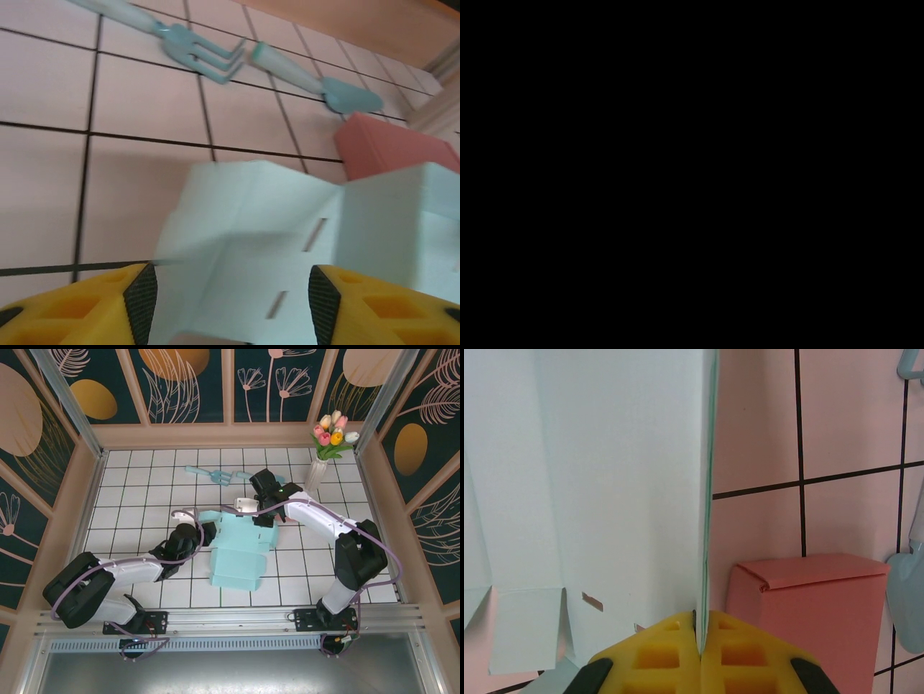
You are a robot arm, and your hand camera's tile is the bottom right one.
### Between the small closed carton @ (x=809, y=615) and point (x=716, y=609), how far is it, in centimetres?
approximately 6.5 cm

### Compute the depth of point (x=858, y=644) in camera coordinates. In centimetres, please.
approximately 19.9 cm

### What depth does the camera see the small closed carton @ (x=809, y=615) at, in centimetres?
approximately 18.1 cm

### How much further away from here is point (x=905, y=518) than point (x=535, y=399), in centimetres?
approximately 10.7 cm

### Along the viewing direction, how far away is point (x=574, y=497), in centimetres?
approximately 14.1 cm

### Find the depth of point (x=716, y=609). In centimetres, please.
approximately 21.1 cm

